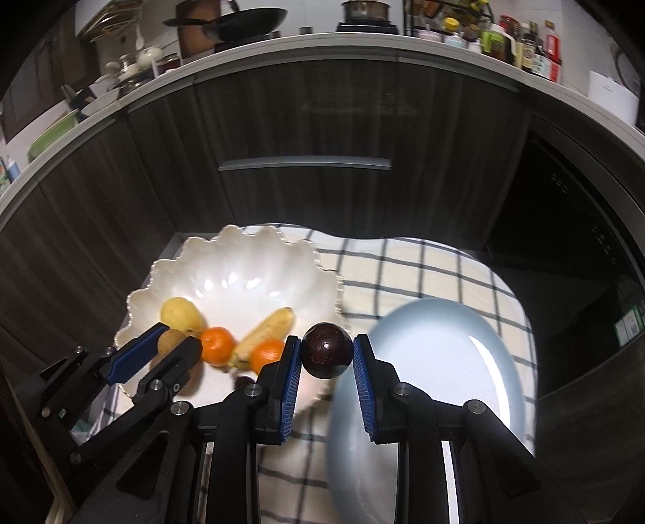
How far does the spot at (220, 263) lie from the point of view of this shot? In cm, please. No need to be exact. 34
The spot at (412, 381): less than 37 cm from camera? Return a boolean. True
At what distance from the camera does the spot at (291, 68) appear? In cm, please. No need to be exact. 49
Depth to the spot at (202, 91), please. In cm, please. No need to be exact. 54
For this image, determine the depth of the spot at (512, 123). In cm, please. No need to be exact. 47
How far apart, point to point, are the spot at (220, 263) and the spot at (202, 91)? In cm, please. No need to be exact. 63
